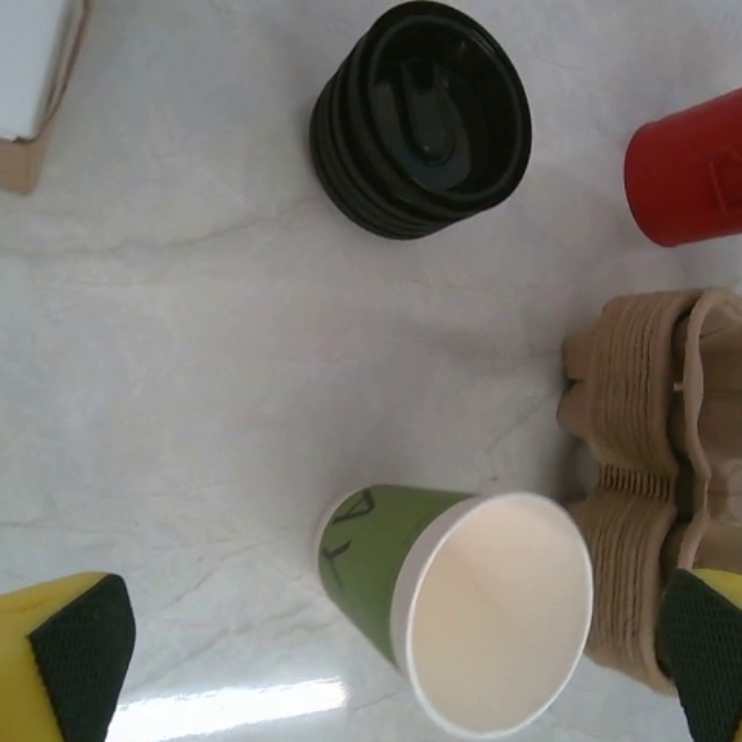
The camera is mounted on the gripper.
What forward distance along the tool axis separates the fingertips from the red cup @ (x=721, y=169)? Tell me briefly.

Approximately 12.3in.

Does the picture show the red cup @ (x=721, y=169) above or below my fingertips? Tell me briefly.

In the picture, the red cup @ (x=721, y=169) is above the fingertips.

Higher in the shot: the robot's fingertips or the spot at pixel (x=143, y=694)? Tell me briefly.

The robot's fingertips are higher in the shot.

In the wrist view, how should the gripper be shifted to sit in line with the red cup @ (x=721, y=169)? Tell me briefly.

7.8in to the right and 0.9in up, roughly.

